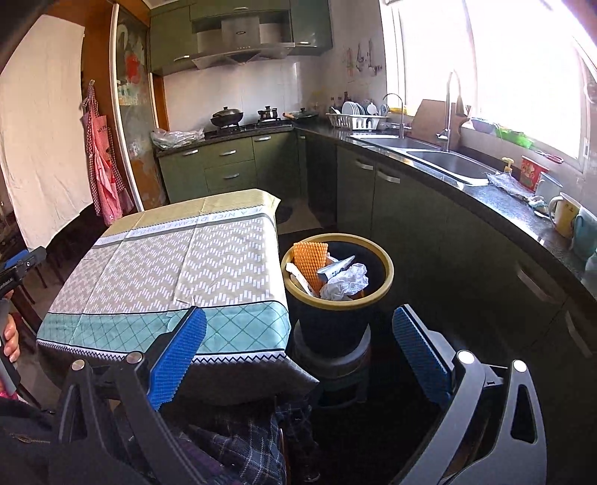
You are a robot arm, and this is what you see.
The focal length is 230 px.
**depth from camera for the point at (270, 391)
[a] 14.3 cm
[b] 29.0 cm
[c] 59.1 cm**
[b]

**Can you measure the dark counter at (485, 194) to the point at (262, 119)?
[a] 233.8 cm
[b] 493.7 cm**
[a]

**Which of the point at (199, 195) and the dark counter at (485, 194) is the camera farther from?
[a] the dark counter at (485, 194)
[b] the point at (199, 195)**
[b]

